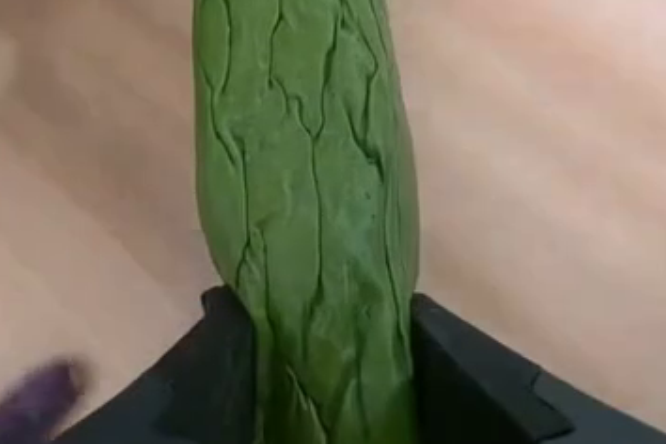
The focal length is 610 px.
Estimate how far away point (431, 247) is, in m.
0.157
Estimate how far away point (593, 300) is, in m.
0.148
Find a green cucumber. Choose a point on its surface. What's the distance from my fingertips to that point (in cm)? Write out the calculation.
Where the fingertips would meet: at (334, 315), depth ≈ 10.9 cm
Green cucumber: at (309, 190), depth ≈ 9.6 cm
Forward = object depth − fingertip depth = 9.6 − 10.9 = -1.3 cm
Right of the fingertips ≈ -0.5 cm
Down from the fingertips ≈ -2.2 cm
Distance = √(forward² + right² + down²) = √((-1.3)² + (-0.5)² + (-2.2)²) = 2.6 cm
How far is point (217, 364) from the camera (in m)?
0.076
